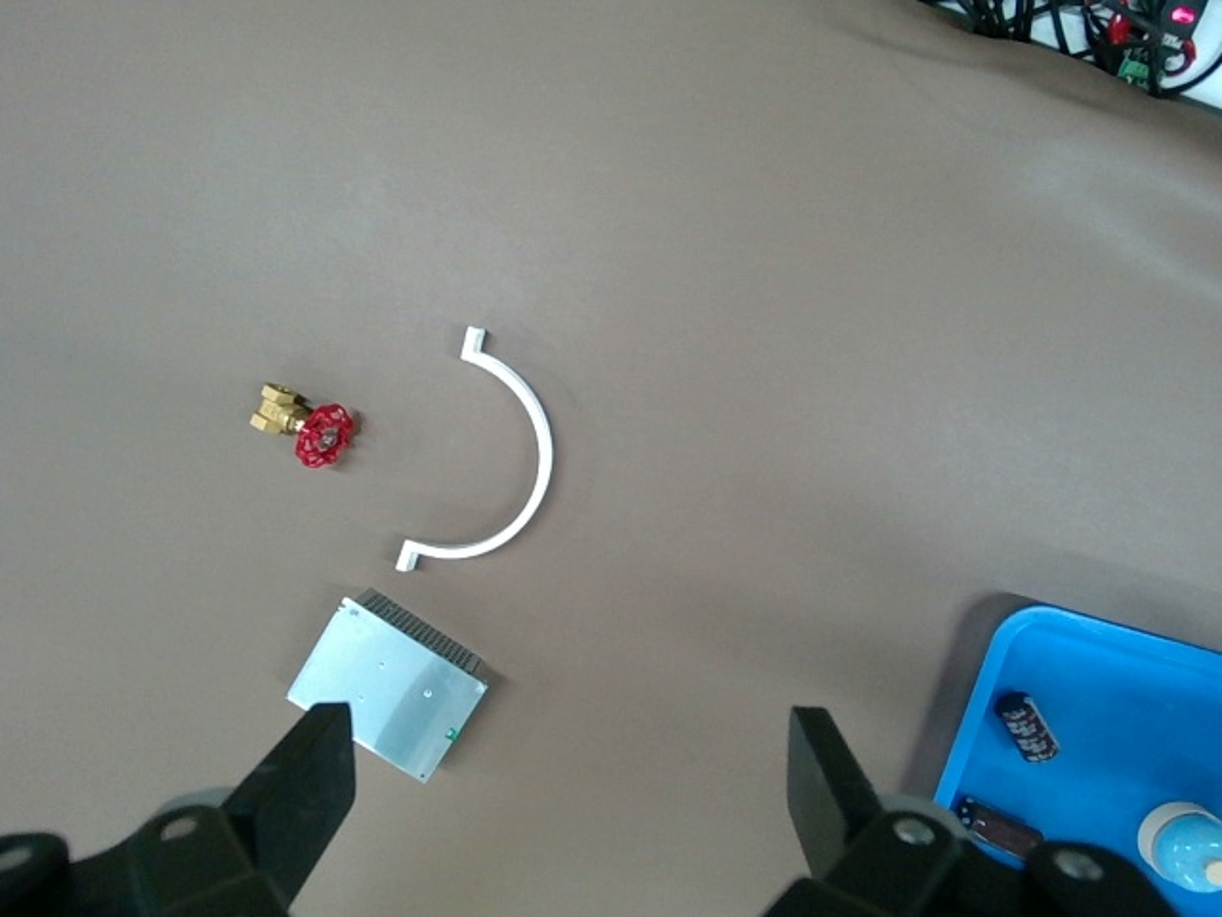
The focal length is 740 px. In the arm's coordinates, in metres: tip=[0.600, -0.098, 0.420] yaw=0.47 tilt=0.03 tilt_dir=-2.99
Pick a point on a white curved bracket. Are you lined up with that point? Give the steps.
White curved bracket: pixel (472, 348)
Spot straight below the gripper: (619, 502)
Error right in the picture ≈ -0.107 m
Error up in the picture ≈ 0.122 m
Picture right, in the arm's axes = (cos(yaw), sin(yaw)) = (cos(0.47), sin(0.47)) = (0.892, 0.453)
Picture up, in the arm's axes = (-sin(yaw), cos(yaw)) = (-0.453, 0.892)
Move = error right × picture right + error up × picture up = -0.107 × (0.892, 0.453) + 0.122 × (-0.453, 0.892) = (-0.151, 0.060) m
Target = tip + move = (0.600, -0.098) + (-0.151, 0.060) = (0.449, -0.038) m
Length of the move = √((-0.151)² + 0.060²) = 0.162 m
Lined up (within 0.02 m)? 0.162 ≥ 0.02, so no
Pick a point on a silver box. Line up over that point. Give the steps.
Silver box: pixel (409, 682)
Spot straight below the gripper: (619, 502)
Error right in the picture ≈ -0.165 m
Error up in the picture ≈ -0.134 m
Picture right, in the arm's axes = (cos(yaw), sin(yaw)) = (cos(0.47), sin(0.47)) = (0.892, 0.453)
Picture up, in the arm's axes = (-sin(yaw), cos(yaw)) = (-0.453, 0.892)
Move = error right × picture right + error up × picture up = -0.165 × (0.892, 0.453) + (-0.134) × (-0.453, 0.892) = (-0.086, -0.194) m
Target = tip + move = (0.600, -0.098) + (-0.086, -0.194) = (0.514, -0.292) m
Length of the move = √((-0.086)² + (-0.194)²) = 0.212 m
Lined up already (within 0.02 m)? 0.212 ≥ 0.02, so no
